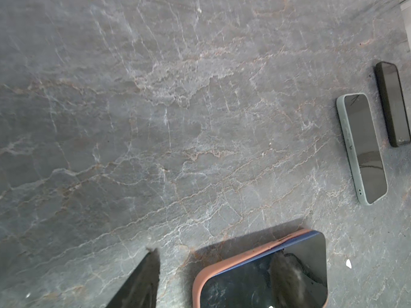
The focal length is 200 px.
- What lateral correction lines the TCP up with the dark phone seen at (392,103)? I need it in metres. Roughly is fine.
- Right 0.32 metres.
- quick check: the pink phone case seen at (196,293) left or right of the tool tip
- Left.
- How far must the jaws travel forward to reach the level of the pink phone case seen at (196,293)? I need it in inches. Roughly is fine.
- ~1 inch.
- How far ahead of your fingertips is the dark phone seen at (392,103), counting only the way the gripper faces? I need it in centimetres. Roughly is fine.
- ~29 centimetres.
